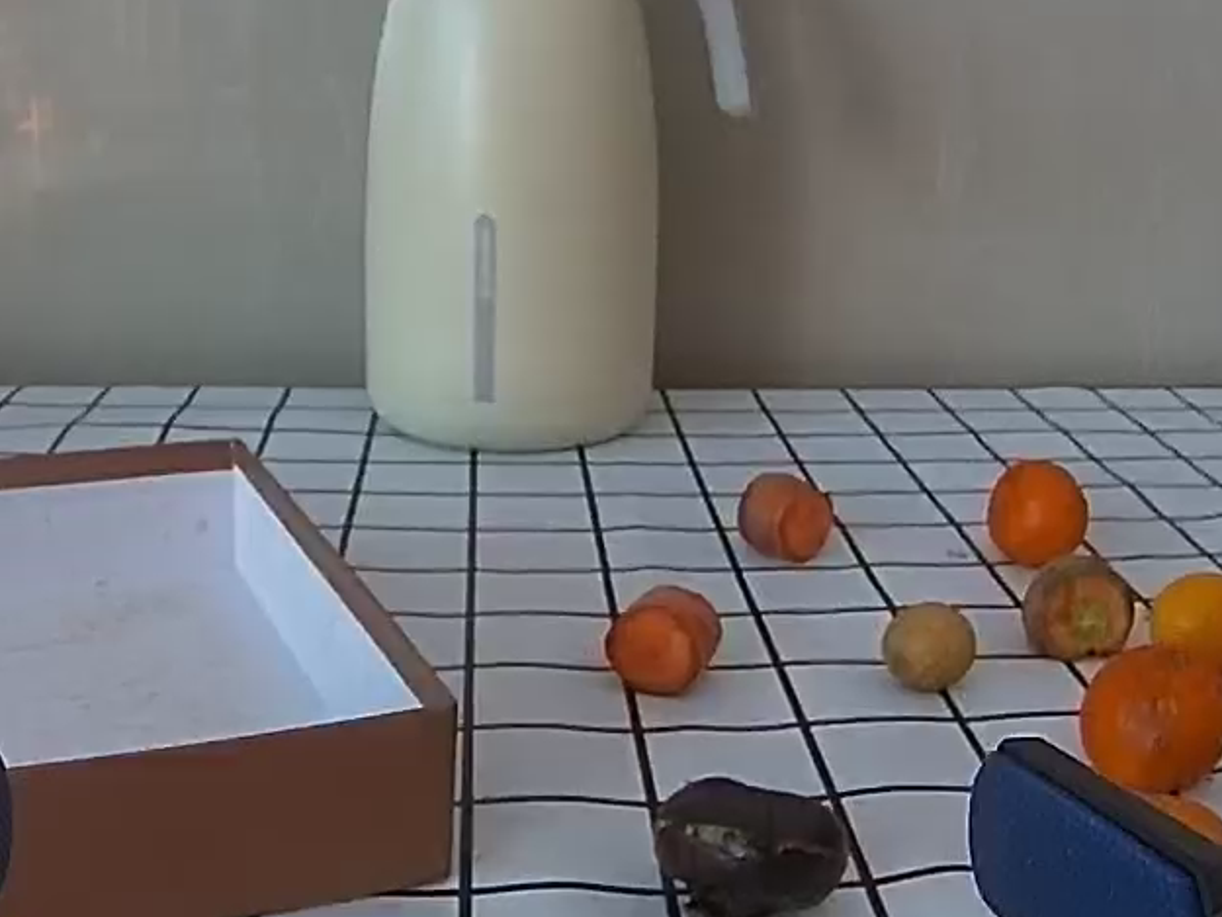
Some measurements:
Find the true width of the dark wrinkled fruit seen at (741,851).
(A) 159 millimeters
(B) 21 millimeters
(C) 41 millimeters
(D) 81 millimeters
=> C
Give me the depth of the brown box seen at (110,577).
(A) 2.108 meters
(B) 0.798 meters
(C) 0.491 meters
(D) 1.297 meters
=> C
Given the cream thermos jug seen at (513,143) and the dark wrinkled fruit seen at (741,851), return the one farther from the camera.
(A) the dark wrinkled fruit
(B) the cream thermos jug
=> B
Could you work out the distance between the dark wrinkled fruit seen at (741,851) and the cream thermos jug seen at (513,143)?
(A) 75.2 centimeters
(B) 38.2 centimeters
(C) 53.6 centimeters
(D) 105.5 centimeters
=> B
